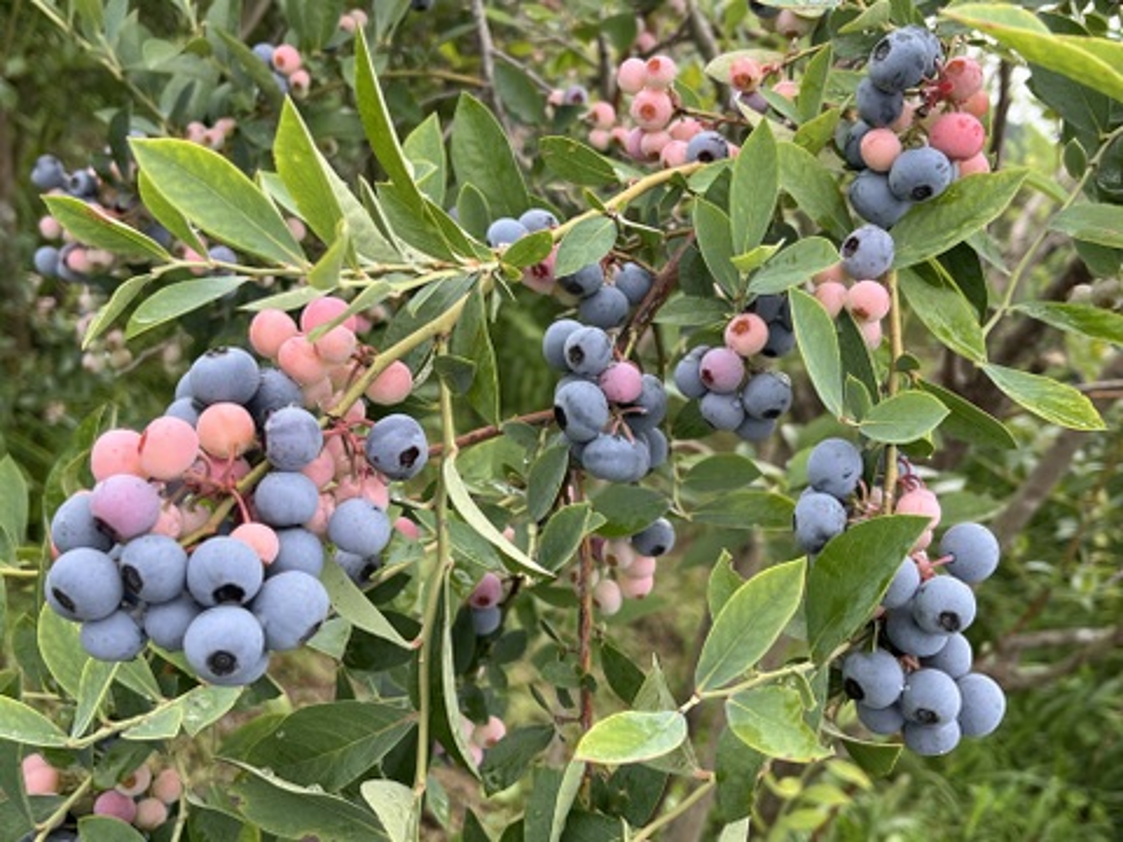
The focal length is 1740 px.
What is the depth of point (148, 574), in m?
0.336
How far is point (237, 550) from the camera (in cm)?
33.5
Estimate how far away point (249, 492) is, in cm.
36.0
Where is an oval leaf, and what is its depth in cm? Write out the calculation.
Location: (632, 737)
Edge pixels: (574, 754), (684, 726)
Span in the image = √((684 - 574)² + (754 - 726)²) = 114 px
True span ≈ 2.3 cm
Distance from the camera = focal length · true span / span in the image = 1740 · 2.3 / 114 = 35.1 cm
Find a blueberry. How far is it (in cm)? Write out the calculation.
Location: (225, 646)
Edge pixels: (190, 625), (263, 670)
Span in the image = √((263 - 190)² + (670 - 625)²) = 86 px
True span ≈ 1.6 cm
Distance from the camera = focal length · true span / span in the image = 1740 · 1.6 / 86 = 32.4 cm
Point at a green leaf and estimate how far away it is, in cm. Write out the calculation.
Location: (331, 742)
Edge pixels: (235, 758), (415, 721)
Span in the image = √((415 - 235)² + (758 - 721)²) = 184 px
True span ≈ 4.5 cm
Distance from the camera = focal length · true span / span in the image = 1740 · 4.5 / 184 = 42.6 cm
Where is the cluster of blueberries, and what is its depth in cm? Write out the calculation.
Location: (232, 560)
Edge pixels: (64, 616), (405, 415)
Span in the image = √((405 - 64)² + (616 - 415)²) = 396 px
True span ≈ 7.9 cm
Distance from the camera = focal length · true span / span in the image = 1740 · 7.9 / 396 = 34.7 cm
